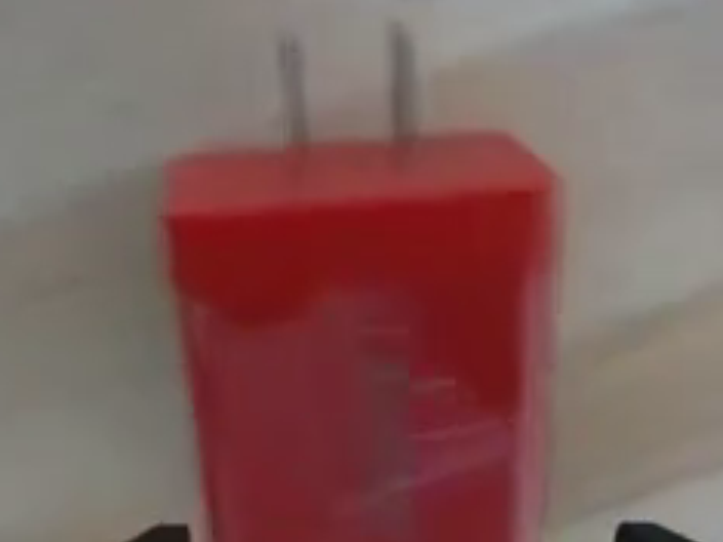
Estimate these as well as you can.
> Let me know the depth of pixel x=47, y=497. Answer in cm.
14.7 cm
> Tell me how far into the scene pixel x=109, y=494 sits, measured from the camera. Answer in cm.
14.8 cm
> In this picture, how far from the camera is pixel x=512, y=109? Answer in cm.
13.8 cm
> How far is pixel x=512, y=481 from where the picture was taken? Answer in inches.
5.0 in
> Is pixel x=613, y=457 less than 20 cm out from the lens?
Yes
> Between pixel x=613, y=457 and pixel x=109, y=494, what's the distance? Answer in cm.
8.0 cm
